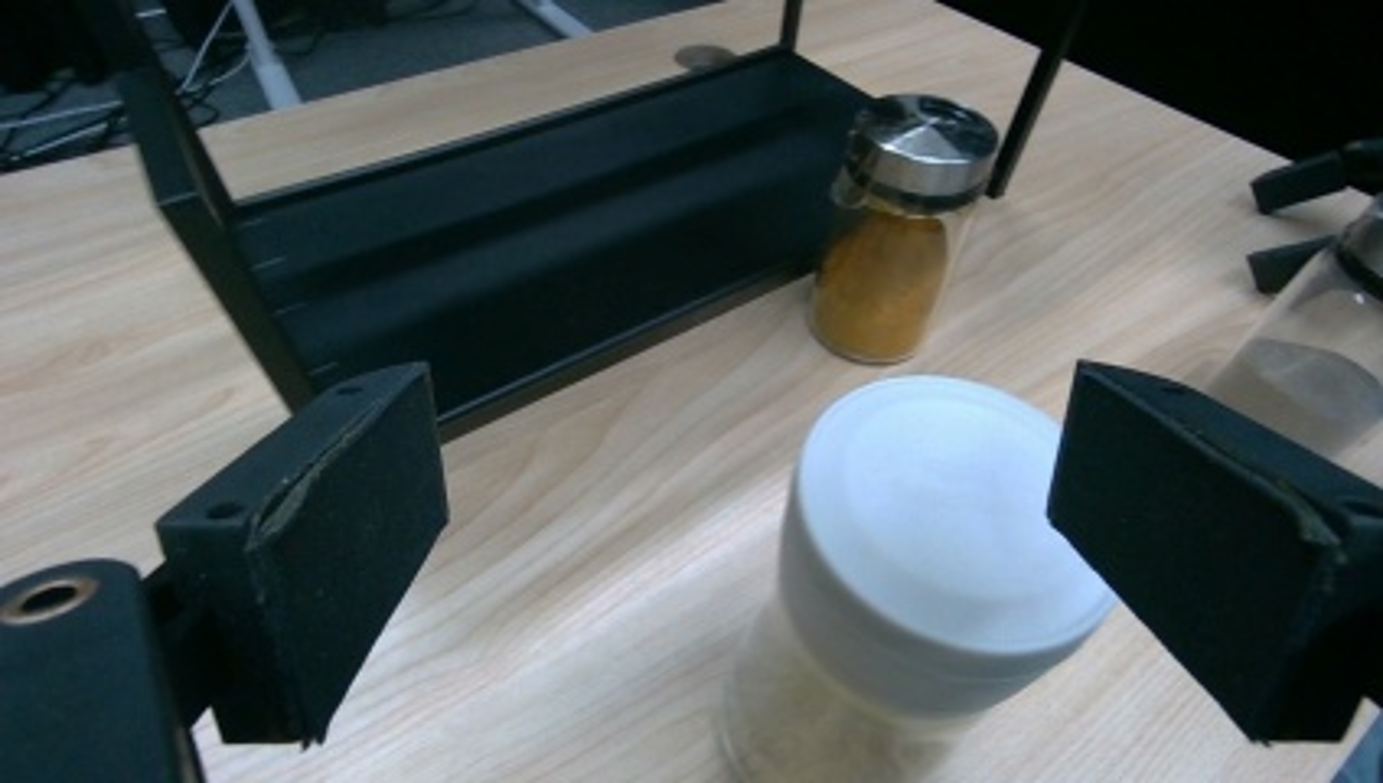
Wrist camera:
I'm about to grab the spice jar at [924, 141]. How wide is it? roughly 2.0 in
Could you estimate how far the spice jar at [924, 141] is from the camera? roughly 10.3 in
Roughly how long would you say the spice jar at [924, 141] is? roughly 4.3 in
